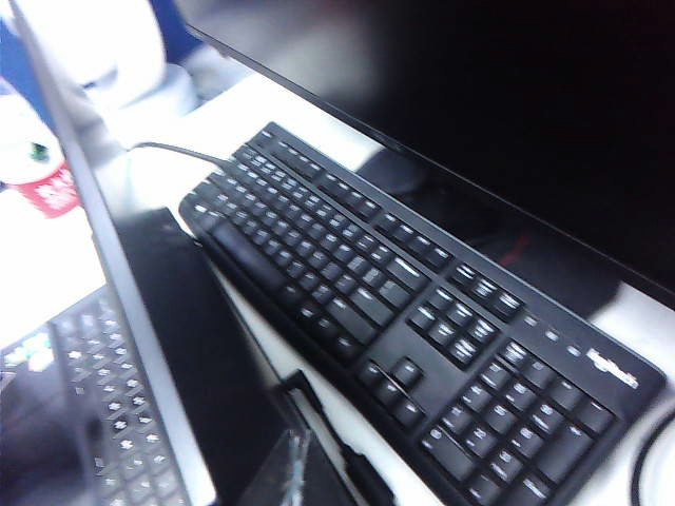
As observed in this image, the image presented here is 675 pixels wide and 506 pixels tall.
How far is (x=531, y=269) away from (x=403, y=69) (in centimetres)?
19.4

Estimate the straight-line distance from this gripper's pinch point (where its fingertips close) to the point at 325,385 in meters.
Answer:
0.266

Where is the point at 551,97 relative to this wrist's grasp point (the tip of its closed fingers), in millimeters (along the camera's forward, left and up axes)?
(91, -89, 97)

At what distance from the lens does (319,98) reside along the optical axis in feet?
1.180

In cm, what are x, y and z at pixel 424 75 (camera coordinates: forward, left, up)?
(23.8, -4.0, 8.7)

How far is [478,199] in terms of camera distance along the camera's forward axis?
0.889ft

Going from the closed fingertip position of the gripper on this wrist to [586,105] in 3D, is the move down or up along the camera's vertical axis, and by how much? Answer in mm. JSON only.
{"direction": "up", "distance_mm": 90}

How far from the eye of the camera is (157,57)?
623 mm

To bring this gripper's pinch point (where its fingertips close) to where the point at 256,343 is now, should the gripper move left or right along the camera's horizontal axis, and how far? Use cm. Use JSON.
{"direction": "left", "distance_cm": 6.0}

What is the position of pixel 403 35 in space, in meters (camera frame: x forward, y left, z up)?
(0.231, -0.029, 0.104)

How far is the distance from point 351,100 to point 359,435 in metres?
0.228

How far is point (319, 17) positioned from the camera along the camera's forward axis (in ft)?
0.922

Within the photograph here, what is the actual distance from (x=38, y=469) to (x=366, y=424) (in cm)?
24.8

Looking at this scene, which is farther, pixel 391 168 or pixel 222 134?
pixel 222 134

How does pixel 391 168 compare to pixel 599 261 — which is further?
pixel 391 168

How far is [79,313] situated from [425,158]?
0.350 meters

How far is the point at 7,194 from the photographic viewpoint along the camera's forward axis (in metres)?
0.626

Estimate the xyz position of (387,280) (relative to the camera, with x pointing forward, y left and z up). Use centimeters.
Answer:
(38.1, -3.5, -2.4)

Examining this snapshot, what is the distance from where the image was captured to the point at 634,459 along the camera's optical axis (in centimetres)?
27.9

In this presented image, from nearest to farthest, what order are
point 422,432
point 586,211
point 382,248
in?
point 586,211 < point 422,432 < point 382,248

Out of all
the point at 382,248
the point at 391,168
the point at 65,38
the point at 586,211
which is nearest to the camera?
the point at 586,211

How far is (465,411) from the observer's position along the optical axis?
313 mm

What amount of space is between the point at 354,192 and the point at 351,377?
0.177 meters

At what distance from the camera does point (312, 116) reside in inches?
22.95

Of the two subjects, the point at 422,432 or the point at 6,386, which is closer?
the point at 422,432

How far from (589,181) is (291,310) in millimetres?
252

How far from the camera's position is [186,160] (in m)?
0.599
